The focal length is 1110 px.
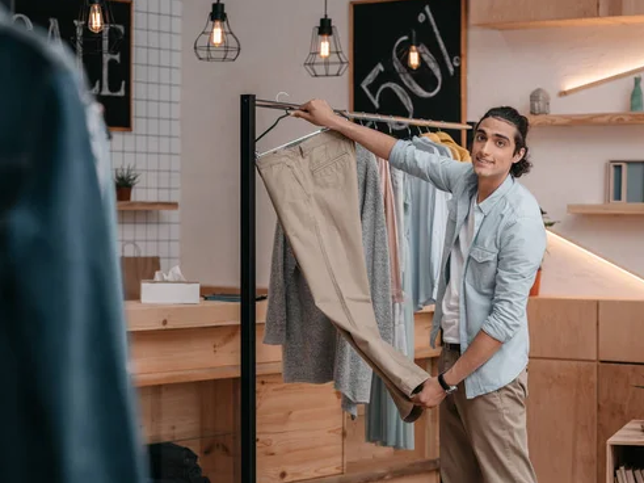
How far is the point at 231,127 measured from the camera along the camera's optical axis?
7446 millimetres

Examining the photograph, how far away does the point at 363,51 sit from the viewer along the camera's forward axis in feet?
22.7

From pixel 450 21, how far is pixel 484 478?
11.7 ft

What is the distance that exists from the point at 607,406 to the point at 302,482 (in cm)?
194

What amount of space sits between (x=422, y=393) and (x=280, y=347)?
1.17 metres

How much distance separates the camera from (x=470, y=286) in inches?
147

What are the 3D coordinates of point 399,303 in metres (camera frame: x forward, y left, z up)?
(4.21, -0.29, -0.24)

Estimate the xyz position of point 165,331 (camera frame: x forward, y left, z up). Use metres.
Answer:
(4.33, 0.61, -0.35)

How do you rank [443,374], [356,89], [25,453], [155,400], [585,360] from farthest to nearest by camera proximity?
[356,89]
[585,360]
[155,400]
[443,374]
[25,453]

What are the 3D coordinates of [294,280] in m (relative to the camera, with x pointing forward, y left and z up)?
(3.96, 0.10, -0.14)

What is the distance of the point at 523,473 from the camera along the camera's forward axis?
3.70 metres

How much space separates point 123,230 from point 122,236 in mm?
47

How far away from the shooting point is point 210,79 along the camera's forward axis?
7.54 m

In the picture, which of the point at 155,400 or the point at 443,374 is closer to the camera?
the point at 443,374

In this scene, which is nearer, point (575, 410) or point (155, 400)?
point (155, 400)

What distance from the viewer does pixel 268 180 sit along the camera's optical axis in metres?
3.77

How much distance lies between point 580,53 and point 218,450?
10.8 feet

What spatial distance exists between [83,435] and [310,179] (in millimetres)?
2844

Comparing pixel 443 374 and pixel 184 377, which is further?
pixel 184 377

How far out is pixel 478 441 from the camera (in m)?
3.72

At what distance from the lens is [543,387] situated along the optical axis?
5.97 metres

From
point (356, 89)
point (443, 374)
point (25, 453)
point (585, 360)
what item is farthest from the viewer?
point (356, 89)

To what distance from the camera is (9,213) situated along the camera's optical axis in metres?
1.01
